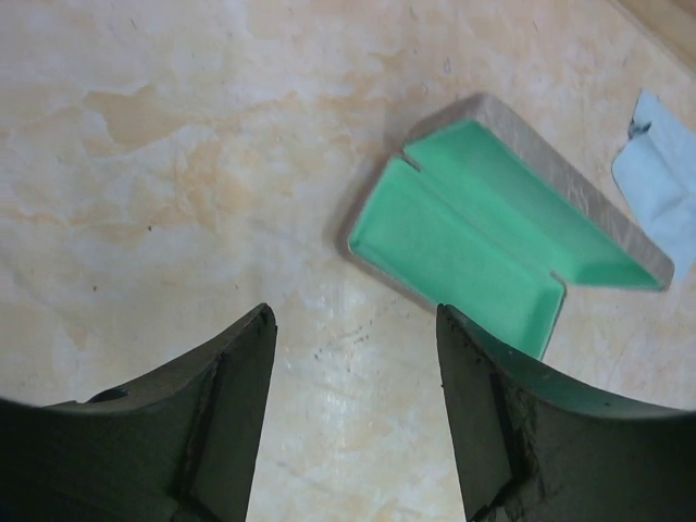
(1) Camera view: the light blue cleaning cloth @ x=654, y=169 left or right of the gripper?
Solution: Looks like right.
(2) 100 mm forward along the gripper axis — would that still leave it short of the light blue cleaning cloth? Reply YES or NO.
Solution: YES
